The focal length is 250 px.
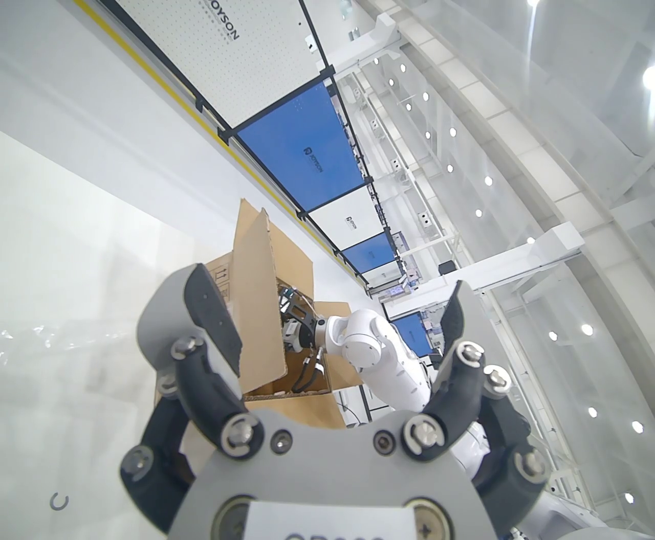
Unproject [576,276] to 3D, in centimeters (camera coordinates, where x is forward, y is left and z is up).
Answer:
(487.4, -513.5, -14.8)

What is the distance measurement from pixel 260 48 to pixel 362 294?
4.71 m

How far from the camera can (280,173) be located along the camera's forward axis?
283.3 centimetres

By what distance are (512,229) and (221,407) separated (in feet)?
22.48

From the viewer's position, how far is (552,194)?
14.782ft

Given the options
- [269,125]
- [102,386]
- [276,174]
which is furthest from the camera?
[276,174]

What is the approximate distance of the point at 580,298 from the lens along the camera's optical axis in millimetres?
4875

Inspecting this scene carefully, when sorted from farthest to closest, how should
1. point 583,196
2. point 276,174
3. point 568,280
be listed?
point 568,280 > point 583,196 > point 276,174

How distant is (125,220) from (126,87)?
1.66 meters

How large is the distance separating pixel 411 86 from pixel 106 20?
290.54 inches

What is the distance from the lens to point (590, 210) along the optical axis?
427.6cm

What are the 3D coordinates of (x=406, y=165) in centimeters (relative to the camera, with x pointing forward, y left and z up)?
(709.2, -212.2, 305.8)

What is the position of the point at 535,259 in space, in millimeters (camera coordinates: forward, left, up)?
(4797, -4074, 222)

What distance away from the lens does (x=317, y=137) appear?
252.8 centimetres

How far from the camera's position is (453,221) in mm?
6707

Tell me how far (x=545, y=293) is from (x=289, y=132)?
672.9cm

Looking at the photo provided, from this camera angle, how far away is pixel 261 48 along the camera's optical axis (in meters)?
1.74

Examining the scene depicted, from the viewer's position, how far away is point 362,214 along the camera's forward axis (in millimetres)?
3844

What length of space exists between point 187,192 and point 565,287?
7152mm

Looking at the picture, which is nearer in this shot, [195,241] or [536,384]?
[195,241]

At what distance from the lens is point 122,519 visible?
26.1cm

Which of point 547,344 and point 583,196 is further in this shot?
point 547,344

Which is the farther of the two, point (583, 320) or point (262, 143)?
point (583, 320)
